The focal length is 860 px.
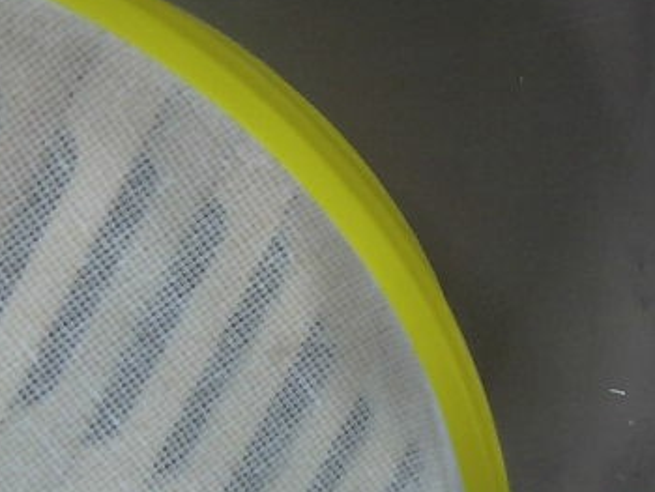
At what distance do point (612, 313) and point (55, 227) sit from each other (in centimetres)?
15.8

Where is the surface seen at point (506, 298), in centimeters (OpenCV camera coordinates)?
(5.1, 1.5, 24.5)

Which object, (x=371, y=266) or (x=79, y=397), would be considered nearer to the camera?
(x=371, y=266)

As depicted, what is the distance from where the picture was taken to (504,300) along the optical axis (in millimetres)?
245

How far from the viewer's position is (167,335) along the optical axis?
0.162 metres

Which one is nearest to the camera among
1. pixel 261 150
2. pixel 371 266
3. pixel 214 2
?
pixel 371 266

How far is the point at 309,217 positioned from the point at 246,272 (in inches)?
0.61

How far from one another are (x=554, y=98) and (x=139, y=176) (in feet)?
0.418

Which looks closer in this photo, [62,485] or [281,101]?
[281,101]

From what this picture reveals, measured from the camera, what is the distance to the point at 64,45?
146 millimetres

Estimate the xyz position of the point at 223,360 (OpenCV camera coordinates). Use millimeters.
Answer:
(-19, 21, 162)

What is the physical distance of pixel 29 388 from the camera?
0.544ft

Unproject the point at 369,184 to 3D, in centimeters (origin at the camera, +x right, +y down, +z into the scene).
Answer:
(0.6, -0.9, 13.0)

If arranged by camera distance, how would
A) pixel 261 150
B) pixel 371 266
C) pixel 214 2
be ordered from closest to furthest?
pixel 371 266 → pixel 261 150 → pixel 214 2

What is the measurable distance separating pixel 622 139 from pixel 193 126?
13.5 cm

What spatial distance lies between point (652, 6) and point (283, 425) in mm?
154

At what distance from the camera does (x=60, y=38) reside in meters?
0.146

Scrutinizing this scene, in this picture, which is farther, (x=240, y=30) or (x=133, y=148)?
(x=240, y=30)

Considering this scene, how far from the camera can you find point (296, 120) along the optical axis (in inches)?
4.86

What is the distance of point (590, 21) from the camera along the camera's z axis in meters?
0.231

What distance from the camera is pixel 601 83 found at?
0.767 ft

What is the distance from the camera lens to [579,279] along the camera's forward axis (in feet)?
0.798

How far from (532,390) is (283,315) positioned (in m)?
0.116
